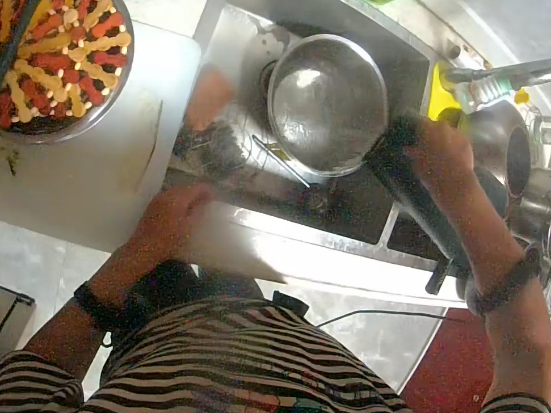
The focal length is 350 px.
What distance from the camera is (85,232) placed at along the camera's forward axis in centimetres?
41.0

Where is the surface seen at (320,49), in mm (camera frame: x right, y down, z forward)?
(98, -310, 645)

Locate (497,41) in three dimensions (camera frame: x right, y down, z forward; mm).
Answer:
(492, -324, 571)

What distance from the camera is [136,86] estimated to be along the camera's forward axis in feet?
1.40

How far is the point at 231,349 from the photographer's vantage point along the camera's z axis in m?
0.29

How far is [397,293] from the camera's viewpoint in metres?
0.67

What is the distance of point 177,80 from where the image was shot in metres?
0.44

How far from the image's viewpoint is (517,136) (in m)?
0.60

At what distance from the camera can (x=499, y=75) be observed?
340 mm

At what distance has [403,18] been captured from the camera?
0.55 m

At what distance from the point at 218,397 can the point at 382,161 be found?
1.331 feet

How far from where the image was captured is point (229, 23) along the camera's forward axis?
60.4 centimetres

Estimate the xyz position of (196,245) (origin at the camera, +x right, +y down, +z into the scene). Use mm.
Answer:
(-106, 54, 461)
